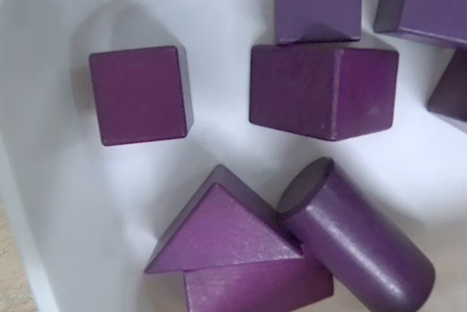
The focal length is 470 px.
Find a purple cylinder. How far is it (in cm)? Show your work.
Position in the image: (350, 236)
Endpoints: (329, 270), (384, 216)
Size in the image = sqrt((384 - 329)^2 + (270 - 216)^2) = 77 px
Actual size ≈ 2.7 cm
Depth = focal length * actual size / size in the image = 470 * 2.7 / 77 = 16.5 cm
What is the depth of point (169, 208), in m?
0.195
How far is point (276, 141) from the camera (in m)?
0.195
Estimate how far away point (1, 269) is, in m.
0.191
